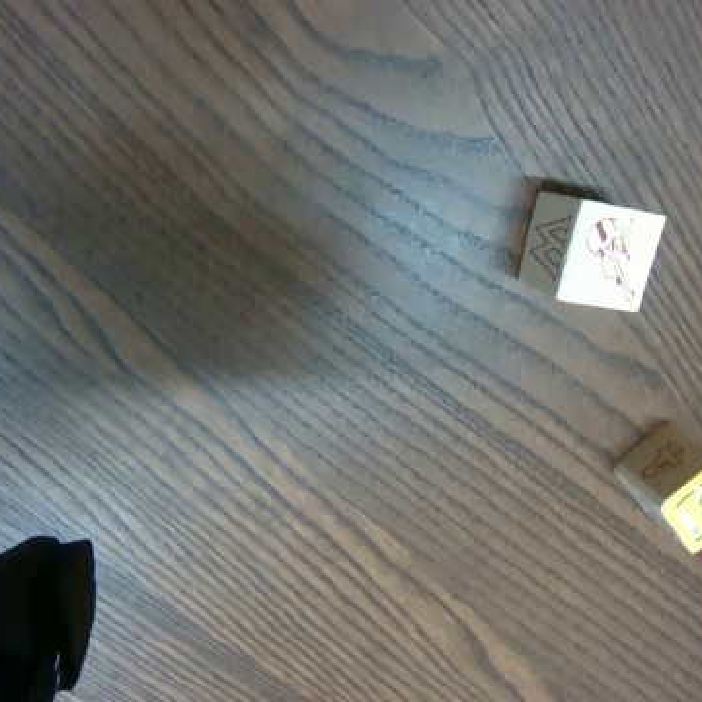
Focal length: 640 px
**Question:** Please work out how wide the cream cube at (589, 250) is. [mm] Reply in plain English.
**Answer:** The real-world width of the cream cube at (589, 250) is close to 39mm.

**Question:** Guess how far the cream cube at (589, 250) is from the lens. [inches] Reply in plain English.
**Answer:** The estimated depth of the cream cube at (589, 250) from the camera is 7.5in.

